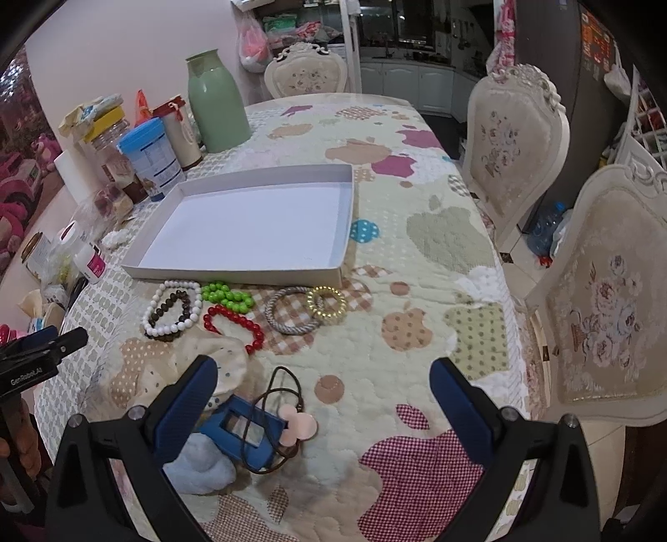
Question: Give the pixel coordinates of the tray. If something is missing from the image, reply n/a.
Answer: 232,275

